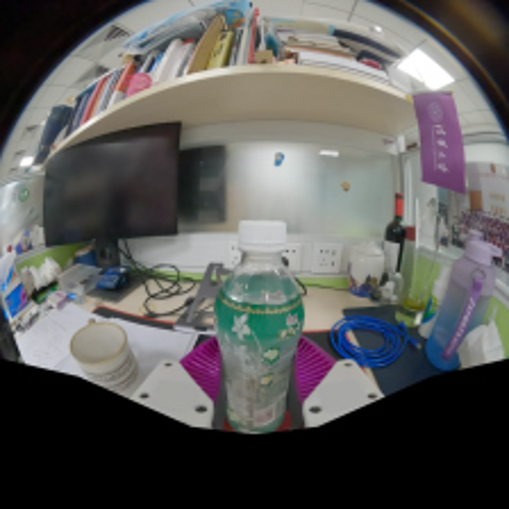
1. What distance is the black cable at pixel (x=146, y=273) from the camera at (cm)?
57.2cm
